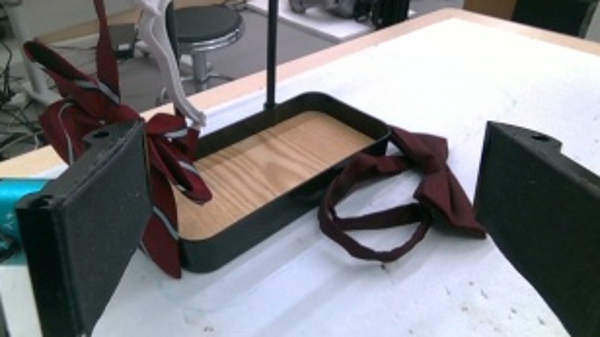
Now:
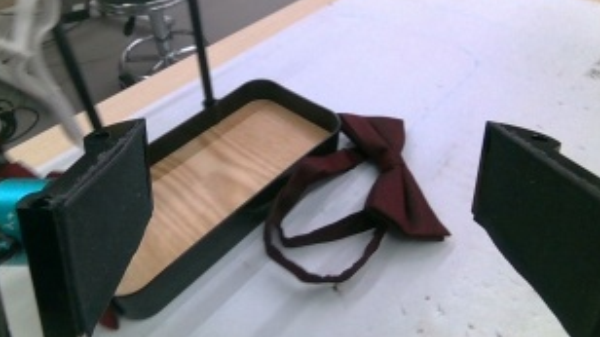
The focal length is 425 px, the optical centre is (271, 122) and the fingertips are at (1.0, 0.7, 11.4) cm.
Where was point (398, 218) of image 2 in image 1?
[445, 208]
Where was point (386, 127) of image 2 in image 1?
[432, 141]
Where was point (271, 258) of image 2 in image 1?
[325, 234]
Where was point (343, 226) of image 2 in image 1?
[391, 216]
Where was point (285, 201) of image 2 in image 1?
[338, 189]
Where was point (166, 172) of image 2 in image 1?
[227, 158]
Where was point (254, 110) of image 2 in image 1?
[307, 118]
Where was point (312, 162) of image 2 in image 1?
[365, 157]
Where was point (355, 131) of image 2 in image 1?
[403, 140]
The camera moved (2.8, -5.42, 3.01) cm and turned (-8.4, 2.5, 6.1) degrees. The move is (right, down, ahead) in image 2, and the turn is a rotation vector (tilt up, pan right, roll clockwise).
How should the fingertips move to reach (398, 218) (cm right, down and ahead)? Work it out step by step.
Same point in image 1: (445, 208)
Lens distortion: small
Without the rotation = (445, 208) rotated by (8.4, -2.5, -6.1) degrees = (426, 127)
Parallax in y = 127 - 218 = -91 px
Pixels from centre = 127 - 122 = 5 px
Depth = (focal length * move down - pixels from centre * move ahead) / parallax = (425 * (-5.42) - 5 * 3.01) / (-91) = (-2303.5 - 15.05) / (-91) = -2318.55 / (-91) = 25.5 cm
Right of the camera = (x - centre x) * depth / focal length = (398 - 271) * 25.5 / 425 = 7.6 cm
Down from the camera = (y - centre y) * depth / focal length = (218 - 122) * 25.5 / 425 = 5.8 cm
Offset = (right, down, depth) - fingertips = (7.6, 5.8, 25.5) - (1.0, 0.7, 11.4) = (6.6, 5.1, 14.1) cm
If I closed now, would that point be between the fingertips? no
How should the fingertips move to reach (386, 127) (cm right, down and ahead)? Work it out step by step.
Same point in image 1: (432, 141)
Lens distortion: small
Without the rotation = (432, 141) rotated by (8.4, -2.5, -6.1) degrees = (410, 63)
Parallax in y = 63 - 127 = -64 px
Pixels from centre = 63 - 122 = -59 px
Depth = (focal length * move down - pixels from centre * move ahead) / parallax = (425 * (-5.42) - (-59) * 3.01) / (-64) = (-2303.5 - (-177.59)) / (-64) = -2125.91 / (-64) = 33.2 cm
Right of the camera = (x - centre x) * depth / focal length = (386 - 271) * 33.2 / 425 = 9.0 cm
Down from the camera = (y - centre y) * depth / focal length = (127 - 122) * 33.2 / 425 = 0.4 cm
Offset = (right, down, depth) - fingertips = (9.0, 0.4, 33.2) - (1.0, 0.7, 11.4) = (8.0, -0.3, 21.8) cm
If I closed now, would that point be between the fingertips? no
